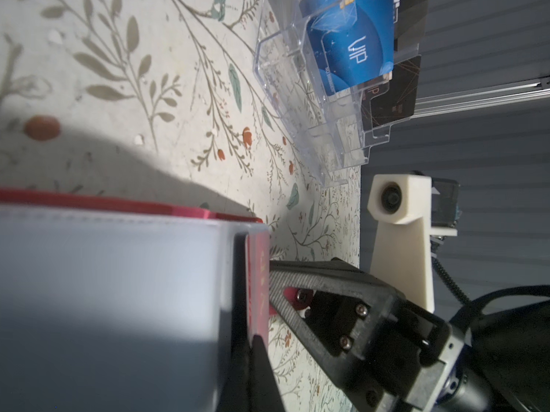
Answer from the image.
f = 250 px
Would the camera flash's light be stronger by the time it reached the blue VIP card near (352, 30) than at the black VIP credit card near (386, 108)?
Answer:
yes
If the gripper needs to reach the blue VIP card near (352, 30), does it go left or right from the camera's viewpoint?
Answer:
right
